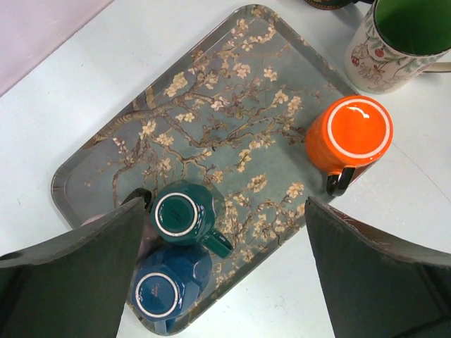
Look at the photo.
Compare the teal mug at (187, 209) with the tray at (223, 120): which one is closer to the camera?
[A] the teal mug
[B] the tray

A

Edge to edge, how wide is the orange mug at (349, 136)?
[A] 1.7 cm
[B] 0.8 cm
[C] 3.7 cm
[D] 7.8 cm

D

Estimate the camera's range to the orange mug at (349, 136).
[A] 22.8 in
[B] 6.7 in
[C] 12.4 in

C

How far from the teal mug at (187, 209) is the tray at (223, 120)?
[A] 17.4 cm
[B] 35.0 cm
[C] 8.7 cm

A

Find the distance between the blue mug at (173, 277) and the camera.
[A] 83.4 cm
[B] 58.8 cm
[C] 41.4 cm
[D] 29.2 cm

D

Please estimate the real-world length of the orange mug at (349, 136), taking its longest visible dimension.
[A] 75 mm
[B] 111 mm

B

